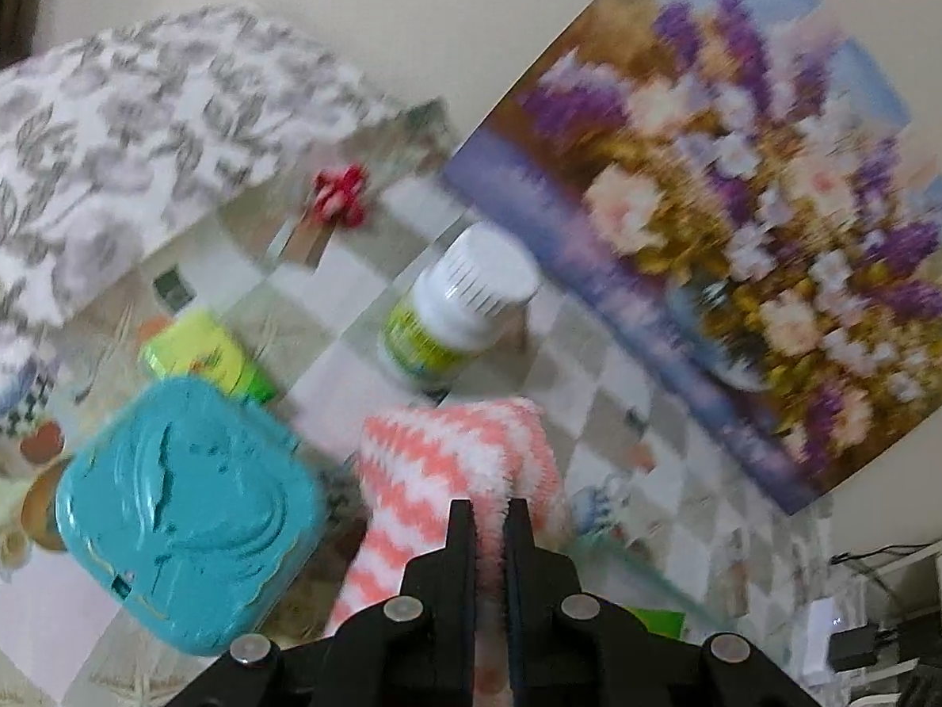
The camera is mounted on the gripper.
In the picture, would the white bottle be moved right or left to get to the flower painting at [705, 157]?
Right.
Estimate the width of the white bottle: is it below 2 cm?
No.
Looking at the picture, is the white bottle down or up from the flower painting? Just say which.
Down.
